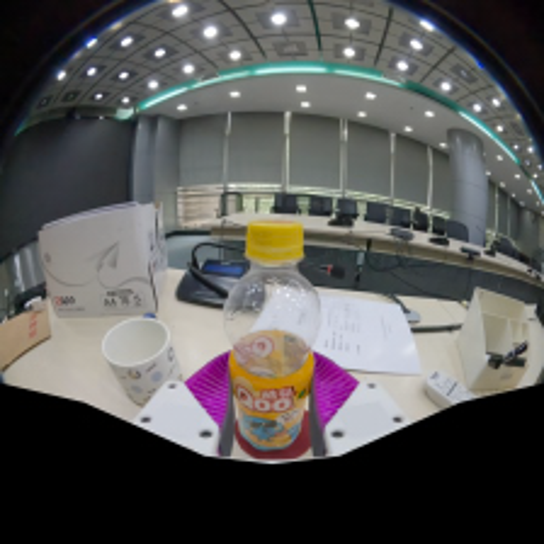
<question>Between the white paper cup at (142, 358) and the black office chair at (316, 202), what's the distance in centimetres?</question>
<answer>Taking depth into account, the white paper cup at (142, 358) and the black office chair at (316, 202) are 467.4 cm apart.</answer>
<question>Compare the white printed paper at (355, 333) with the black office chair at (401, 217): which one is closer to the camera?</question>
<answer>Of the white printed paper at (355, 333) and the black office chair at (401, 217), the camera is closer to the white printed paper.</answer>
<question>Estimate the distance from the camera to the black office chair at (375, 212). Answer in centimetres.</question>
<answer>The estimated depth of the black office chair at (375, 212) from the camera is 428.6 cm.</answer>
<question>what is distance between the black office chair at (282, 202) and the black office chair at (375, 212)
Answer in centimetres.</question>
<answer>The segment joining the black office chair at (282, 202) and the black office chair at (375, 212) has a length of 211.3 cm.</answer>
